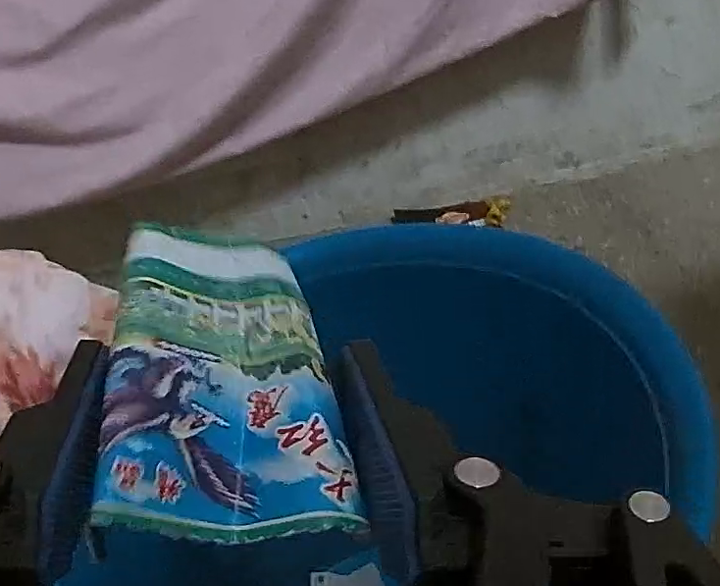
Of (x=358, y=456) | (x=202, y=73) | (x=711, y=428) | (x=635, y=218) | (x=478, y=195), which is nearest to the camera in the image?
(x=358, y=456)

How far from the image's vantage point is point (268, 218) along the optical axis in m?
1.161

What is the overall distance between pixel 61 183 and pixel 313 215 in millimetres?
483

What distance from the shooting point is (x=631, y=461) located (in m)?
0.205

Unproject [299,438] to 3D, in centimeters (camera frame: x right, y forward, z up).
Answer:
(-0.9, 9.8, -2.4)

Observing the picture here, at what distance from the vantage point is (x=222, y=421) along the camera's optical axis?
9.6cm

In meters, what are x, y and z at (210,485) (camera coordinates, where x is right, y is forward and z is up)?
(-0.021, 0.086, -0.029)

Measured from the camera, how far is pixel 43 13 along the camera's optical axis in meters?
0.809

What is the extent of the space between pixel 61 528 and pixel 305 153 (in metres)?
1.062

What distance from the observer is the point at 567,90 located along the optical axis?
3.534 feet

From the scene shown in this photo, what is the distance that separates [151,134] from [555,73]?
2.463 feet

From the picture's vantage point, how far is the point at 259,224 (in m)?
1.165

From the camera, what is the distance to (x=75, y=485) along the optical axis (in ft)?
0.263

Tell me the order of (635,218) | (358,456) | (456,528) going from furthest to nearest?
(635,218) > (358,456) > (456,528)

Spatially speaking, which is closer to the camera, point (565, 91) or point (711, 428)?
point (711, 428)

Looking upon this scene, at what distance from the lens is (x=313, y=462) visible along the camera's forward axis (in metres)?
0.095

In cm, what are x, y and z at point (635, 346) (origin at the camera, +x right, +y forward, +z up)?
(11.1, 22.4, -2.4)

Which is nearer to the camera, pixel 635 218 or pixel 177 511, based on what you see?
pixel 177 511

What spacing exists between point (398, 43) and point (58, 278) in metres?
0.750

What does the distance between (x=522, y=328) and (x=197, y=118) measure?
2.558 feet

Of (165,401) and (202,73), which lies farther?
(202,73)

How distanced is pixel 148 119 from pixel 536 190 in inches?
30.13

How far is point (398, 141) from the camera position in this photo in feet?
3.613
